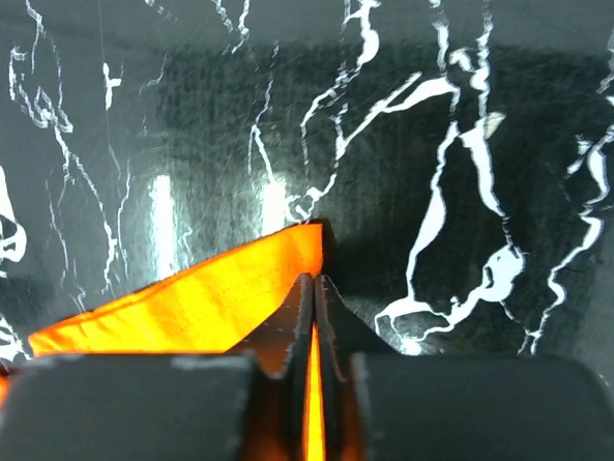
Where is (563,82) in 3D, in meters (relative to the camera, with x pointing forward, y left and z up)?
(0.113, -0.074, 0.043)

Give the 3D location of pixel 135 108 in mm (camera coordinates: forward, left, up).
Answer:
(157, 66, 47)

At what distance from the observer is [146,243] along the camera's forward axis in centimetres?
17.3

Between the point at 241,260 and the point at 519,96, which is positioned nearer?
the point at 519,96

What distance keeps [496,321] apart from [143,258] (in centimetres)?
14.2

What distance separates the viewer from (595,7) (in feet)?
0.35

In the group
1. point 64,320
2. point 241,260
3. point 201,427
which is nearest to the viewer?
point 201,427

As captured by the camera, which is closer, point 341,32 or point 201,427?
point 201,427

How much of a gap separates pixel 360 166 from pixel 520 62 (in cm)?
5.6

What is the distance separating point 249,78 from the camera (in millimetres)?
140

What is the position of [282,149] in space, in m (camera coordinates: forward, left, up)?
(0.144, 0.009, 0.029)

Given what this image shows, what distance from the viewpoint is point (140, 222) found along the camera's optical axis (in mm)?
171

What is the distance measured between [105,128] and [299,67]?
8.5 centimetres

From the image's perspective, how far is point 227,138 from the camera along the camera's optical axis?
14.9cm

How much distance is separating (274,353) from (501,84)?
10.1 cm

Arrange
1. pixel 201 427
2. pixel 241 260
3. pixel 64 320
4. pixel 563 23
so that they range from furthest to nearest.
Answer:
pixel 64 320 → pixel 241 260 → pixel 563 23 → pixel 201 427

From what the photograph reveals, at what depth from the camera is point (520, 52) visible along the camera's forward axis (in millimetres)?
114

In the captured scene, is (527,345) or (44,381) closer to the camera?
(44,381)

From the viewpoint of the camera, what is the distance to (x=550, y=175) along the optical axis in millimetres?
121

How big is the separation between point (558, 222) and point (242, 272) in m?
0.11

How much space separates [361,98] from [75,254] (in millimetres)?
146

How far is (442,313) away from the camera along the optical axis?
143 mm

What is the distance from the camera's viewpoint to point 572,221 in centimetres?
12.2
